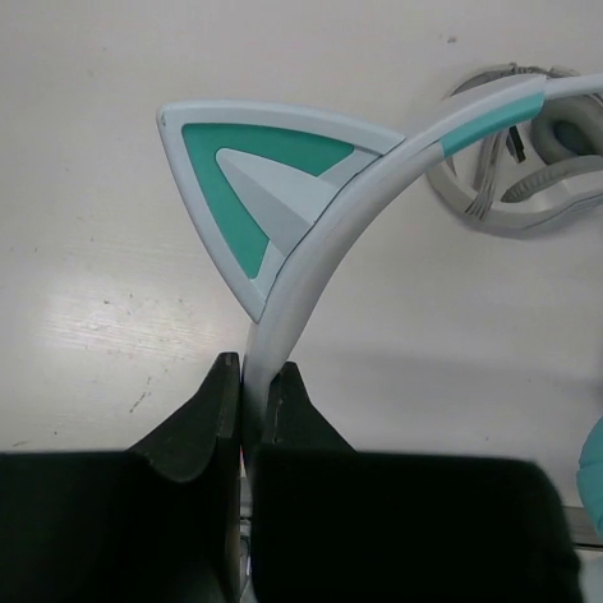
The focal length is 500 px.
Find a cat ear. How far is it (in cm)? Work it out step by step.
Location: (259, 169)
Opposite edges: (172, 103), (317, 219)
Size in the image = sqrt((317 - 172)**2 + (219 - 103)**2) = 186 px
True size ~ 4.0 cm
Depth = focal length * true size / size in the image = 500 * 4.0 / 186 = 10.8 cm
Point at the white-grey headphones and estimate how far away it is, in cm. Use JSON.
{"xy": [580, 134], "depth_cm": 55.1}
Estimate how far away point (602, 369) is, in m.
0.592
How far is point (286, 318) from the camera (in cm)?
11.9
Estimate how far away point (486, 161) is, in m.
0.553
